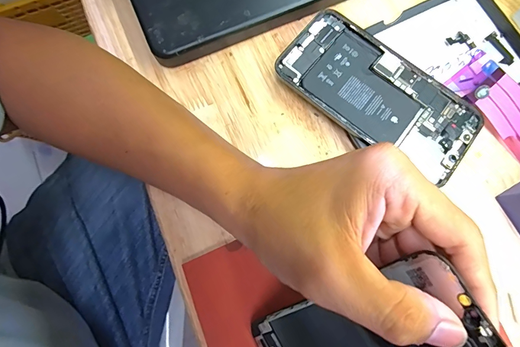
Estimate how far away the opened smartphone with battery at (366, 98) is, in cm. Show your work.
Opposite edges: (292, 40), (463, 158)
Real span ~ 16.6 cm
Apparent span = sqrt((463 - 292)**2 + (158 - 40)**2) = 208 px
Focal length ~ 340 px
Depth = focal length * real span / apparent span = 340 * 16.6 / 208 = 27.1 cm
